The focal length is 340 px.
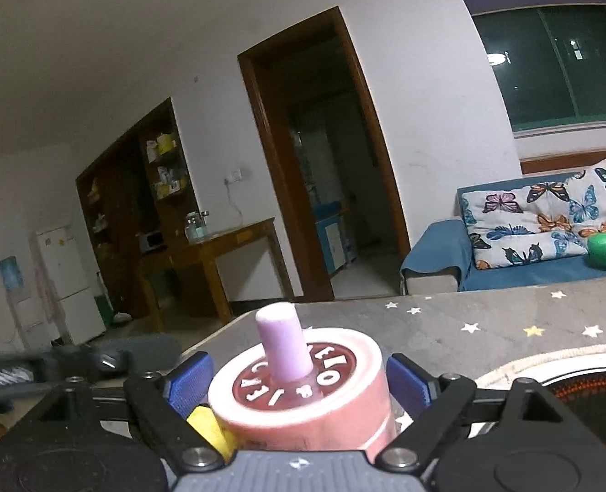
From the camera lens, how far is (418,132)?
189.8 centimetres

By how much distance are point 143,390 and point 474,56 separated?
2194mm

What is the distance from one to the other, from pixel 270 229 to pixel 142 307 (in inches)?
87.54

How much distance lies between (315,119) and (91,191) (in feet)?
9.870

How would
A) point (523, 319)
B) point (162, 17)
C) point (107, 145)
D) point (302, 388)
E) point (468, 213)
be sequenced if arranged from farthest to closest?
point (107, 145) > point (162, 17) > point (468, 213) > point (523, 319) > point (302, 388)

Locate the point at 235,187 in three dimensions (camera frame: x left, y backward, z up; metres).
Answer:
(0.534, -2.662, 0.475)

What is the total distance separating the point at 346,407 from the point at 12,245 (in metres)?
4.676

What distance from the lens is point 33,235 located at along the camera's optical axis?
10.246 ft

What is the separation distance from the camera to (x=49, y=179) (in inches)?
142.82

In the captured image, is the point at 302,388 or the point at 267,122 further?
the point at 267,122

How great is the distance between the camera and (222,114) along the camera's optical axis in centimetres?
256.2

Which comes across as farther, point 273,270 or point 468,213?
point 273,270

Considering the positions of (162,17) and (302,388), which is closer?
(302,388)

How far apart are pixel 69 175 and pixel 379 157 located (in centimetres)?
419.2

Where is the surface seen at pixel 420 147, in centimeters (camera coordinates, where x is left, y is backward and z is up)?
(-70.5, -191.4, 60.4)

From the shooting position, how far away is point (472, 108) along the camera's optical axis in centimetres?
170.2

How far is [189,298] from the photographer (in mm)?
3168

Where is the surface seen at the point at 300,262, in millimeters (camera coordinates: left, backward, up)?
(22, -2541, -122)

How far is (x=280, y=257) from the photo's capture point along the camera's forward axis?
257.2 centimetres

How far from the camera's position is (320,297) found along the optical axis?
2.589m

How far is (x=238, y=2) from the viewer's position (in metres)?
2.226

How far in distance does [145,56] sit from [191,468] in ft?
12.310

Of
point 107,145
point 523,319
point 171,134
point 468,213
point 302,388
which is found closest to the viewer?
point 302,388
